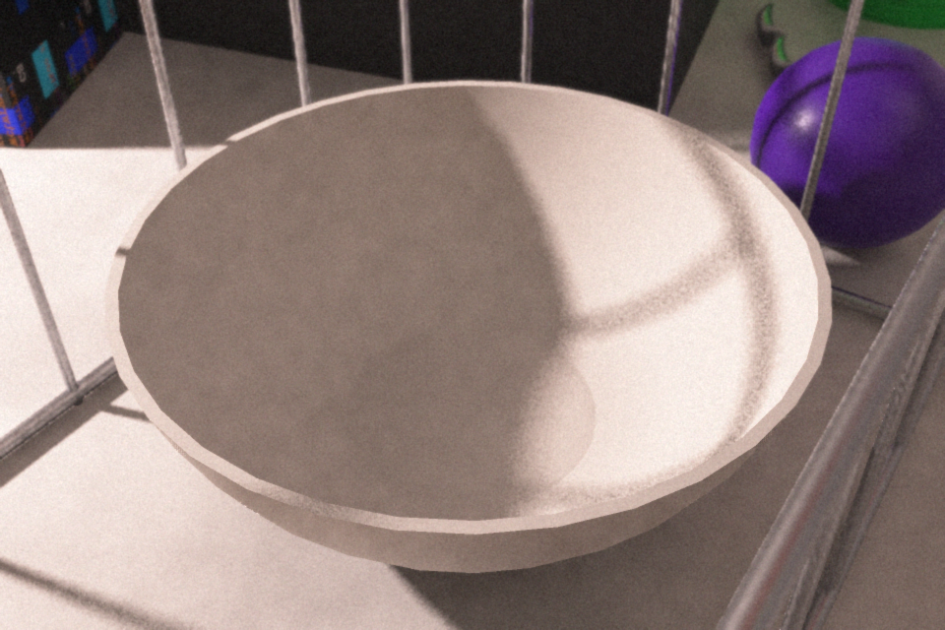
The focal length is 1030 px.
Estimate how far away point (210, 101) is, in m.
0.425
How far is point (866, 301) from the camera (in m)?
0.317
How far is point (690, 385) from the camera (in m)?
0.273
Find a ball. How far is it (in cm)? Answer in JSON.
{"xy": [865, 142], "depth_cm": 30.2}
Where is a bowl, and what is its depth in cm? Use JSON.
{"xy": [468, 320], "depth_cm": 31.3}
